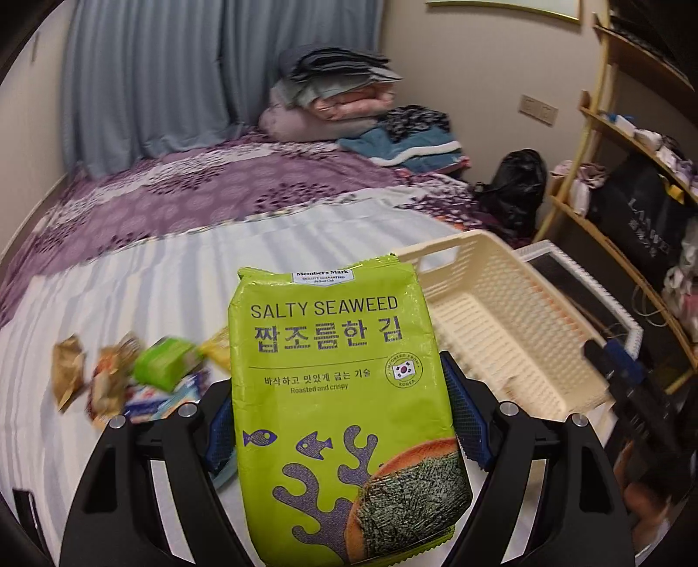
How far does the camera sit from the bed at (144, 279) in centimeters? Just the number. 37.3
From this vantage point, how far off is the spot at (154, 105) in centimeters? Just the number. 84.6
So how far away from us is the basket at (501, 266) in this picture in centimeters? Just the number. 32.8
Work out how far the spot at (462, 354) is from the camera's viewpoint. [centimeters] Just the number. 19.3
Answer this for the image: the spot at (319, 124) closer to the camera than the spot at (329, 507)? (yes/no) no
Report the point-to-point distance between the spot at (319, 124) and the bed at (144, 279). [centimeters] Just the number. 111.9
